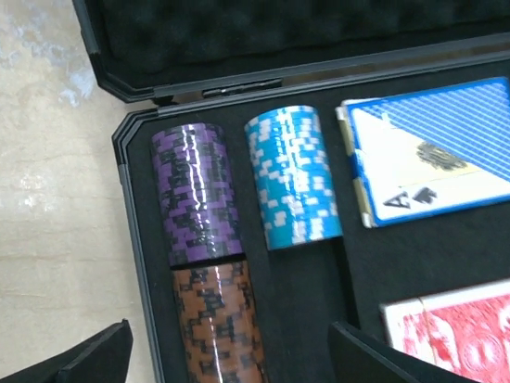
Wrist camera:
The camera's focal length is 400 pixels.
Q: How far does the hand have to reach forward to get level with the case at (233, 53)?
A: approx. 14.2 centimetres
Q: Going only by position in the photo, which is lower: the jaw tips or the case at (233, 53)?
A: the jaw tips
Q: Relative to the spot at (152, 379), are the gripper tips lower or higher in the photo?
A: higher
